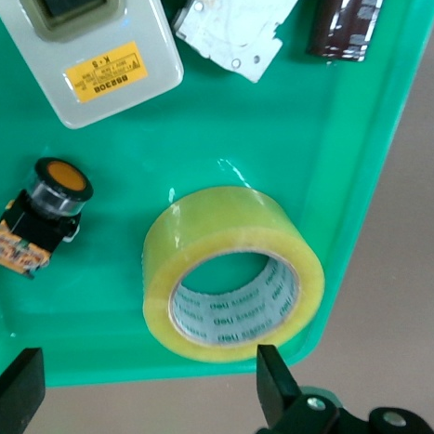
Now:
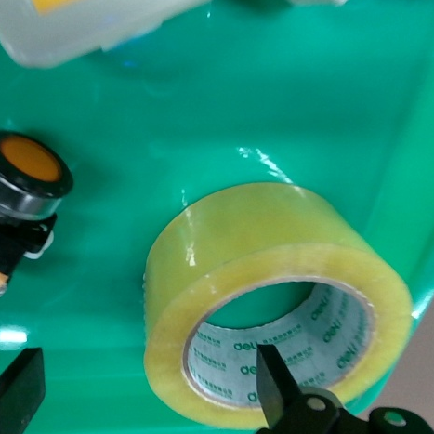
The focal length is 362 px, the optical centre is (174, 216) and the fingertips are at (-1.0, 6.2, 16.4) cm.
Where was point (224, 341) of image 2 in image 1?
[202, 303]
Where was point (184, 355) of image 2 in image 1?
[170, 305]
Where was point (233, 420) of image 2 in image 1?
[208, 355]
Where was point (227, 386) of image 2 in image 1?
[203, 331]
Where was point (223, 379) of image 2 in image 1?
[200, 327]
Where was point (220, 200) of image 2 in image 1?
[193, 199]
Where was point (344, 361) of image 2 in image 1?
[283, 310]
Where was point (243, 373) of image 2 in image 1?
[215, 323]
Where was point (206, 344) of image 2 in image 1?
[189, 304]
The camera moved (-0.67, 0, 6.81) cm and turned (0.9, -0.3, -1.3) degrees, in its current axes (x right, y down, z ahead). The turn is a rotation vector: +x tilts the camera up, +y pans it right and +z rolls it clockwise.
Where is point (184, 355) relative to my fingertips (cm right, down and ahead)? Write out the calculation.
Same point in image 1: (170, 305)
Lens distortion: small
With the camera's turn undone = (170, 305) rotated by (-0.9, 0.3, 1.3) degrees = (170, 311)
Shift in y = 311 - 355 = -44 px
Pixels from centre = 311 - 216 = 95 px
Depth = (focal length * move down - pixels from centre * move ahead) / shift = (362 * 0 - 95 * 6.81) / (-44) = (0 - 646.95) / (-44) = -646.95 / (-44) = 14.7 cm
Right of the camera = (x - centre x) * depth / focal length = (184 - 174) * 14.7 / 362 = 0.4 cm
Down from the camera = (y - centre y) * depth / focal length = (355 - 216) * 14.7 / 362 = 5.6 cm
From the fingertips = (right, down, depth) - fingertips = (0.4, 5.6, 14.7) - (-1.0, 6.2, 16.4) = (1.4, -0.6, -1.7) cm
Between the fingers? yes
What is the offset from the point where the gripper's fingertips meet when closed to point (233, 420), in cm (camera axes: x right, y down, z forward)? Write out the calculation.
Same point in image 1: (208, 355)
Lens distortion: small
With the camera's turn undone = (208, 355) rotated by (-0.9, 0.3, 1.3) degrees = (207, 362)
Shift in y = 362 - 420 = -58 px
Pixels from centre = 362 - 216 = 146 px
Depth = (focal length * move down - pixels from centre * move ahead) / shift = (362 * 0 - 146 * 6.81) / (-58) = (0 - 994.26) / (-58) = -994.26 / (-58) = 17.1 cm
Right of the camera = (x - centre x) * depth / focal length = (233 - 174) * 17.1 / 362 = 2.8 cm
Down from the camera = (y - centre y) * depth / focal length = (420 - 216) * 17.1 / 362 = 9.6 cm
From the fingertips = (right, down, depth) - fingertips = (2.8, 9.6, 17.1) - (-1.0, 6.2, 16.4) = (3.8, 3.4, 0.7) cm
Between the fingers? no
